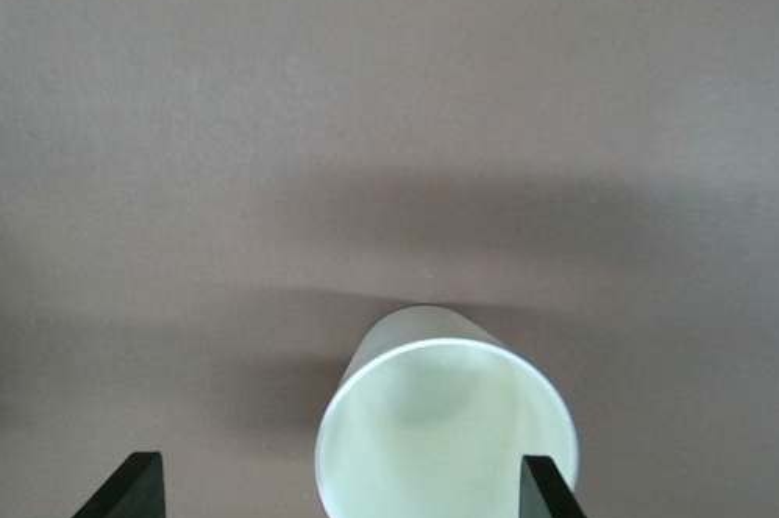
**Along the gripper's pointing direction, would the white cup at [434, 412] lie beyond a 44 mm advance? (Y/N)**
Y

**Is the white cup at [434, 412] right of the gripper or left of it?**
right

